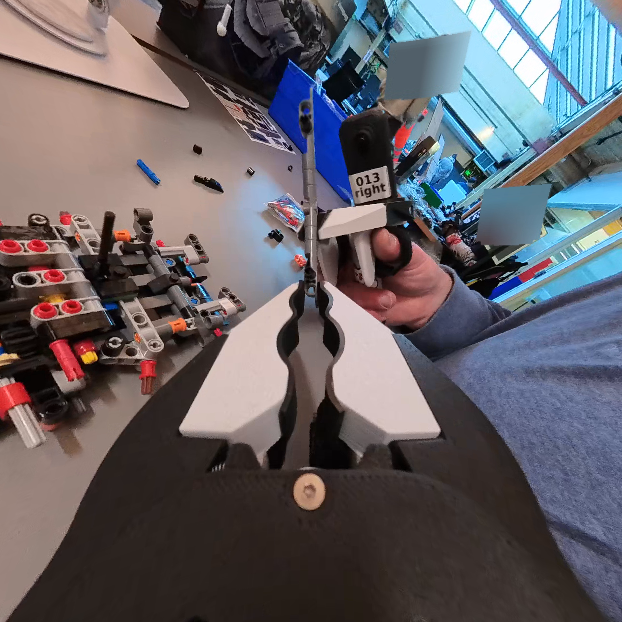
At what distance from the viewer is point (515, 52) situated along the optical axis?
4.943 m

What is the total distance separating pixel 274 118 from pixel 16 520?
70.9cm

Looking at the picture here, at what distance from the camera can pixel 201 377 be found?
3.07 inches

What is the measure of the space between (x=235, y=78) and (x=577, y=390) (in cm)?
73.7

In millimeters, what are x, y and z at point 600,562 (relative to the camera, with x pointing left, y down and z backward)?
(-138, 120, -124)

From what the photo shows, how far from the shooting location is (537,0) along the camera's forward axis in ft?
14.328

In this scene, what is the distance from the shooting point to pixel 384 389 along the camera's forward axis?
0.074 meters

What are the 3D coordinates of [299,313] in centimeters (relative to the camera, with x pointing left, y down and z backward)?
(0.6, 0.1, -12.3)

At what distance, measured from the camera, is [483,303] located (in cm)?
30.9

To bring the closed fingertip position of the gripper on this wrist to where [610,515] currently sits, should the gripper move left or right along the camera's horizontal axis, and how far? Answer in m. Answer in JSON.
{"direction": "right", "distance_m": 0.151}

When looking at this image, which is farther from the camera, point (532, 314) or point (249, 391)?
point (532, 314)

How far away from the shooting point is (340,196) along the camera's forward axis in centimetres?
59.6

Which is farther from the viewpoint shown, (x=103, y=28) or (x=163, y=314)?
(x=103, y=28)

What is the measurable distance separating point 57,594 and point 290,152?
62.6 centimetres

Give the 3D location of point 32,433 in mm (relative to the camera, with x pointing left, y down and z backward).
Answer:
(93, 41, -88)

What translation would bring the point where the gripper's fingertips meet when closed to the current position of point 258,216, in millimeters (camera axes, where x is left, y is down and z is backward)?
(64, -98, -162)

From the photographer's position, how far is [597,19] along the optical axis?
3.712 m

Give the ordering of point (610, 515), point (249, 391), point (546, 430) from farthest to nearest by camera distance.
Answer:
point (546, 430), point (610, 515), point (249, 391)

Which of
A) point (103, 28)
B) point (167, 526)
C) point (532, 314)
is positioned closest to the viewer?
point (167, 526)

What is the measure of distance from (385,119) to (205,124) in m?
0.260

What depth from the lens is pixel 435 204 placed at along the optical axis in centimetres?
266.7

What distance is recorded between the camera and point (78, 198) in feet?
0.573

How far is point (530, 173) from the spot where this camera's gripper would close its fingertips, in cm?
436.0

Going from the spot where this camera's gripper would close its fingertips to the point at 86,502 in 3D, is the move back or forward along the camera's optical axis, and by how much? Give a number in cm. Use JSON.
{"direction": "back", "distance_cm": 10.0}

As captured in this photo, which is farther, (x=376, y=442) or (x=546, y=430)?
(x=546, y=430)

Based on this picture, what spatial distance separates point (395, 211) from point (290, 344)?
0.463ft

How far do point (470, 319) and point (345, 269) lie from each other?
16.5 cm
